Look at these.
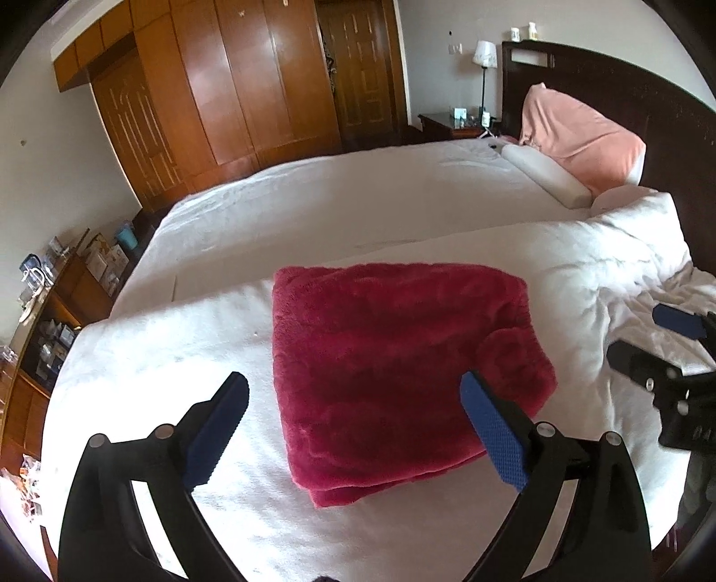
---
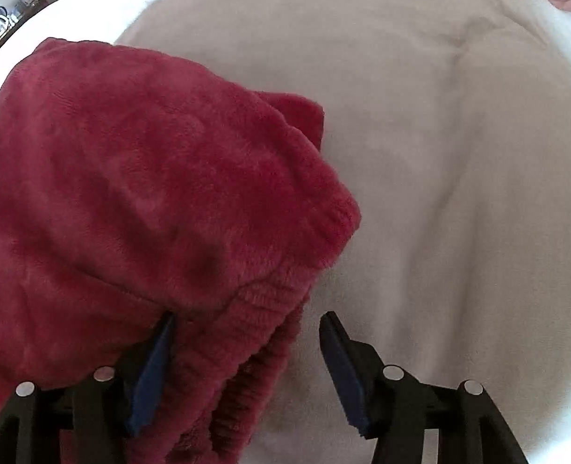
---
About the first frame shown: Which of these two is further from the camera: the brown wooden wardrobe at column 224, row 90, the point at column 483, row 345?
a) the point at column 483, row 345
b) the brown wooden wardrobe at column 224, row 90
b
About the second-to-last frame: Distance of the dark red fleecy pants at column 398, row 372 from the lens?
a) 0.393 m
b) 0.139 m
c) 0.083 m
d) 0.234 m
d
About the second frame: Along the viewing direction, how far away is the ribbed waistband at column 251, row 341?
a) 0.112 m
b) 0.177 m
a
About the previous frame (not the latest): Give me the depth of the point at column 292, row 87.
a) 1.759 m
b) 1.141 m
a
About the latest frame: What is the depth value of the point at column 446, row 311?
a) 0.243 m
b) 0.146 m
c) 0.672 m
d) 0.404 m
b
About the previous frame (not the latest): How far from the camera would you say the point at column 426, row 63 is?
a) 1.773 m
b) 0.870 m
a
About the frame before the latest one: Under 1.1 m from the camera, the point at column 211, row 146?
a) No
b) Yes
a
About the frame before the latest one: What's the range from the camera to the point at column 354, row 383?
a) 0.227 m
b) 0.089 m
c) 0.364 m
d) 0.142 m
a
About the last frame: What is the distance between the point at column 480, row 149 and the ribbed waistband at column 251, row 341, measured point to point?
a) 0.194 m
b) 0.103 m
a
